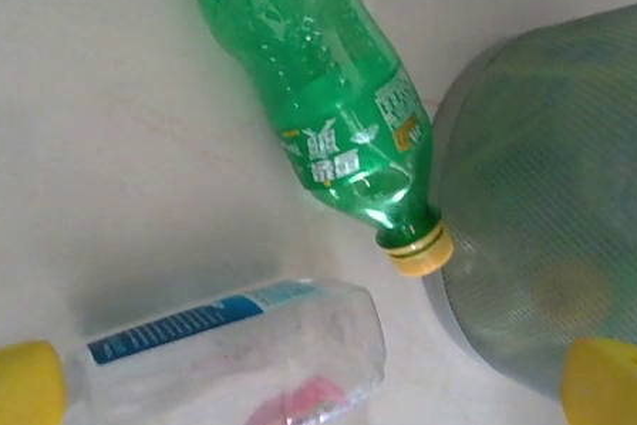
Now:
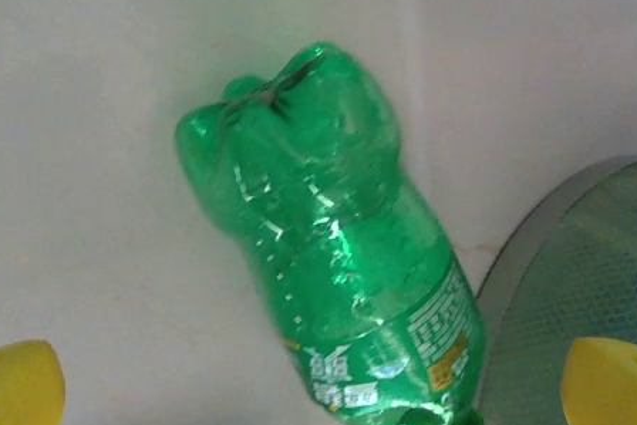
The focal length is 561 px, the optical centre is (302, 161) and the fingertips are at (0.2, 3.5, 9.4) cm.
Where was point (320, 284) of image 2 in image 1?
[311, 72]
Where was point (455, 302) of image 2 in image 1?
[406, 89]
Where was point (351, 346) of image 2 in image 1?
[337, 119]
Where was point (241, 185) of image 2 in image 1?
[249, 2]
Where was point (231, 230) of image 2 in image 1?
[239, 47]
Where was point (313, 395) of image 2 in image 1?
[311, 180]
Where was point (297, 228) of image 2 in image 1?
[291, 29]
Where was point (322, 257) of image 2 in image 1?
[310, 50]
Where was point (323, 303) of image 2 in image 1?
[314, 87]
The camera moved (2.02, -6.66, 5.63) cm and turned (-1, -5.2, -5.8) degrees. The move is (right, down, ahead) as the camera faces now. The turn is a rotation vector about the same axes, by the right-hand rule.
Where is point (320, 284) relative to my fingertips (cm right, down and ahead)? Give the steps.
Match in image 1: (311, 72)
Lens distortion: small
With the camera's turn undone = (311, 72) rotated by (1, 5.2, 5.8) degrees = (372, 65)
Parallax in y = 65 - 284 = -219 px
Pixels from centre = 65 - 161 = -96 px
Depth = (focal length × move down - pixels from centre × move ahead) / parallax = (561 × (-6.66) - (-96) × 5.63) / (-219) = (-3736.26 - (-540.48)) / (-219) = -3195.78 / (-219) = 14.6 cm
Right of the camera = (x - centre x) × depth / focal length = (320 - 302) × 14.6 / 561 = 0.5 cm
Down from the camera = (y - centre y) × depth / focal length = (284 - 161) × 14.6 / 561 = 3.2 cm
From the fingertips = (right, down, depth) - fingertips = (0.5, 3.2, 14.6) - (0.2, 3.5, 9.4) = (0.3, -0.3, 5.2) cm
Would closing now pinch that exact spot? no
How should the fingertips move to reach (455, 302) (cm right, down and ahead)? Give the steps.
Match in image 1: (406, 89)
Lens distortion: small
With the camera's turn undone = (406, 89) rotated by (1, 5.2, 5.8) degrees = (467, 91)
Parallax in y = 91 - 302 = -211 px
Pixels from centre = 91 - 161 = -70 px
Depth = (focal length × move down - pixels from centre × move ahead) / parallax = (561 × (-6.66) - (-70) × 5.63) / (-211) = (-3736.26 - (-394.1)) / (-211) = -3342.16 / (-211) = 15.8 cm
Right of the camera = (x - centre x) × depth / focal length = (455 - 302) × 15.8 / 561 = 4.3 cm
Down from the camera = (y - centre y) × depth / focal length = (302 - 161) × 15.8 / 561 = 4.0 cm
From the fingertips = (right, down, depth) - fingertips = (4.3, 4.0, 15.8) - (0.2, 3.5, 9.4) = (4.1, 0.5, 6.4) cm
Would closing now pinch that exact spot? no
